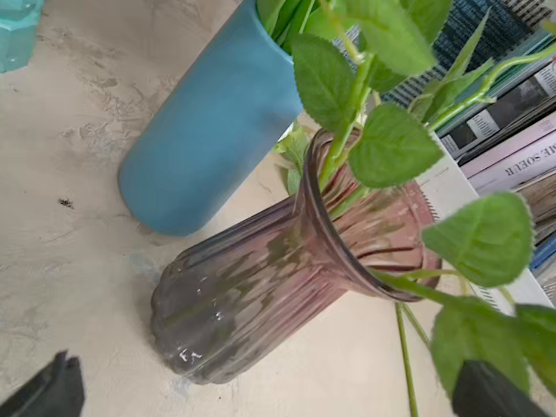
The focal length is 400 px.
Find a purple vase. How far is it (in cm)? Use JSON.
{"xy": [258, 279], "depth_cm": 23.5}
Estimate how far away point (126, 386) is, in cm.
28.8
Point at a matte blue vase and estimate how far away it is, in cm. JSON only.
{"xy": [230, 109], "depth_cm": 26.0}
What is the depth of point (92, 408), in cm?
27.0
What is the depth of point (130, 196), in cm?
34.3
